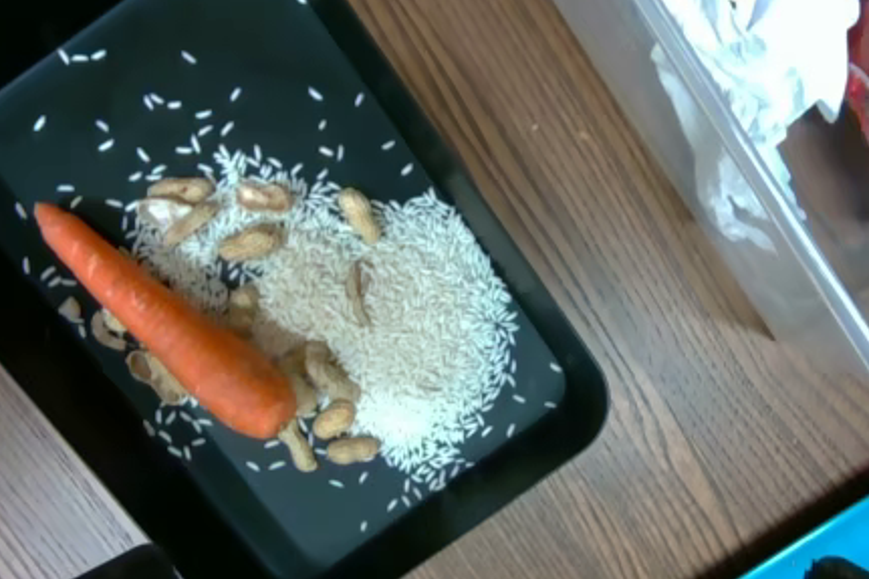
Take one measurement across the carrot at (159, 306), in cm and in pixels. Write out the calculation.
True size: about 12.7 cm
Opposite edges: (63, 210), (279, 427)
Apparent size = sqrt((279 - 63)^2 + (427 - 210)^2) = 306 px
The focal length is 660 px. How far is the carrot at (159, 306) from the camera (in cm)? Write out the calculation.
Depth = focal length * true size / apparent size = 660 * 12.7 / 306 = 27.4 cm
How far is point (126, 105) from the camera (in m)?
0.275
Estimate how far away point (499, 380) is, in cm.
30.0
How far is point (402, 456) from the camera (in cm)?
30.1
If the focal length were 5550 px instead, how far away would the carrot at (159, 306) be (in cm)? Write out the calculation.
Depth = focal length * true size / apparent size = 5550 * 12.7 / 306 = 230.3 cm
